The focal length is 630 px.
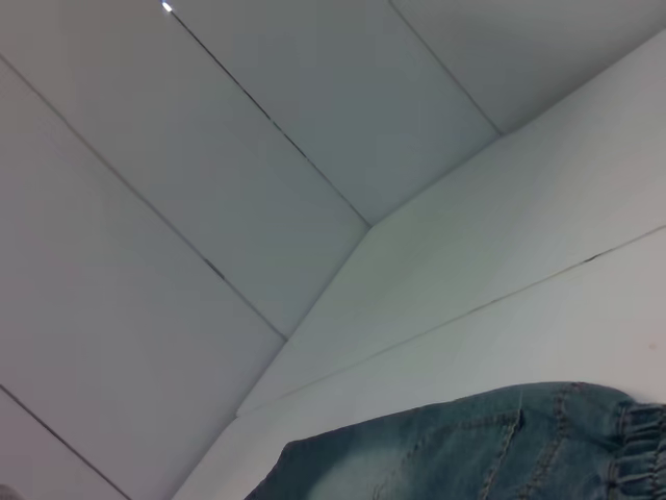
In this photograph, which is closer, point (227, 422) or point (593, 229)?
point (593, 229)

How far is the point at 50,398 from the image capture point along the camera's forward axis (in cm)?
92.8

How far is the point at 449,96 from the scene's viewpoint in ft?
3.885

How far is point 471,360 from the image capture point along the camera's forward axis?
0.584m

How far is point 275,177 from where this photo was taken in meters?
1.317

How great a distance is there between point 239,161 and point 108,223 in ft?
1.010

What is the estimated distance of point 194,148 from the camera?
1.221 meters

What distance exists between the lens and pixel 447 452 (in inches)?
18.94

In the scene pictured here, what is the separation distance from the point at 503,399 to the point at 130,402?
0.696 meters

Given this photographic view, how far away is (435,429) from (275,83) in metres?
0.962

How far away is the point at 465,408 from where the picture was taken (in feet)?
1.663

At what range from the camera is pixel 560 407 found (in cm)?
41.1

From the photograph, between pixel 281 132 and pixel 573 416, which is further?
pixel 281 132

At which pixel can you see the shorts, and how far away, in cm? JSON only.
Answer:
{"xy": [447, 449], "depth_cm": 48.5}

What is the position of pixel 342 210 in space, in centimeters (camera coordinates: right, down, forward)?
(0.9, -9.3, 140.0)

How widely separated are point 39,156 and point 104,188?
11.1 centimetres

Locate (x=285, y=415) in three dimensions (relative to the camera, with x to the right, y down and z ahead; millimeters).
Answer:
(-73, 222, 866)

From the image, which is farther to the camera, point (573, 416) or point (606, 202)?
point (606, 202)
